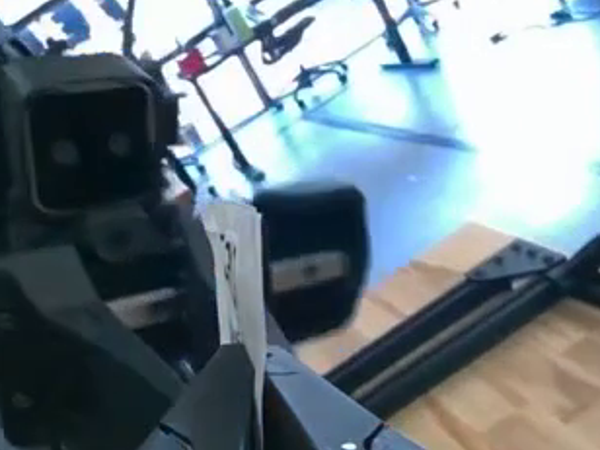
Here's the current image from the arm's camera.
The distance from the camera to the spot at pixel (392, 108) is 156.3 in.
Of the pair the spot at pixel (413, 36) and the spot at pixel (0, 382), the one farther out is the spot at pixel (413, 36).
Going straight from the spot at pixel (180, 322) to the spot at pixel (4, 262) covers 2.6 in.
